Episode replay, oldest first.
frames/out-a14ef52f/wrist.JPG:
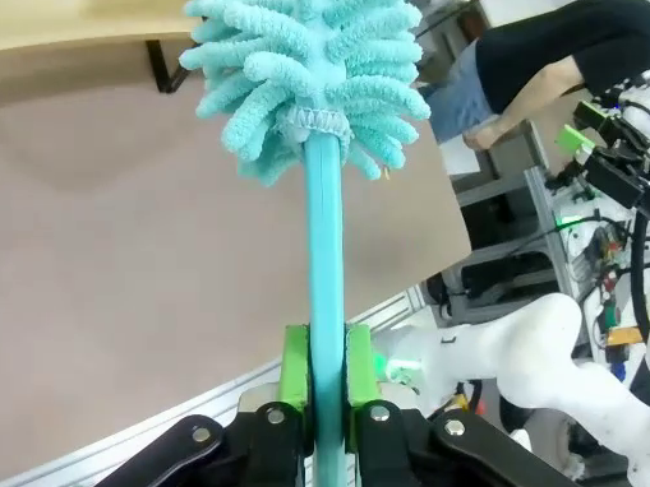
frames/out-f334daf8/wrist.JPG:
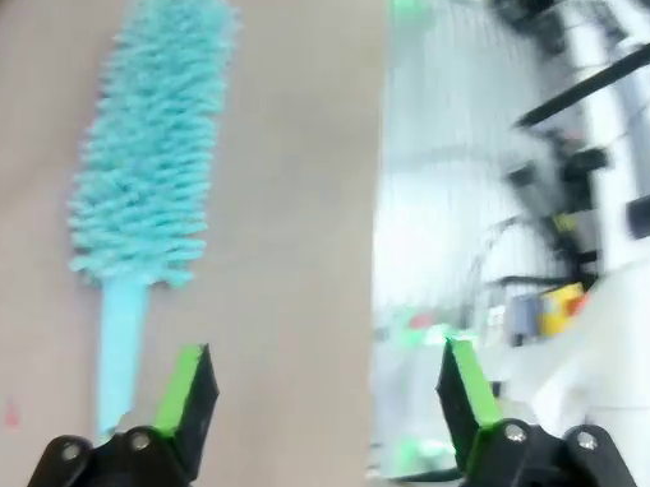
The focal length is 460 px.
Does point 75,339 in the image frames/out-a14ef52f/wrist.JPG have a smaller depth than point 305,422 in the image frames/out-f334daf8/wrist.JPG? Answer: no
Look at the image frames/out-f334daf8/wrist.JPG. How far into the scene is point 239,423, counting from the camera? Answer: 15.0 inches
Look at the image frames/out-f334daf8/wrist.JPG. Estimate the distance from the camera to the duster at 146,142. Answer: 13.8 inches
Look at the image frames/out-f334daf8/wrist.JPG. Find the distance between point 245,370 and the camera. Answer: 15.5 inches
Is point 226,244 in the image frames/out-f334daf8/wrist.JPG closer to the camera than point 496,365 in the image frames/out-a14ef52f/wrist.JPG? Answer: yes
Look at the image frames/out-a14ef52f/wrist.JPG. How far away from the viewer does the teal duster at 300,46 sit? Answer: 4.5 inches
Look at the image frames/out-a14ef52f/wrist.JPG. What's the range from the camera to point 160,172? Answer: 24.1 inches
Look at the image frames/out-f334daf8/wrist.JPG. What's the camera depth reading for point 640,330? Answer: 13.4 inches
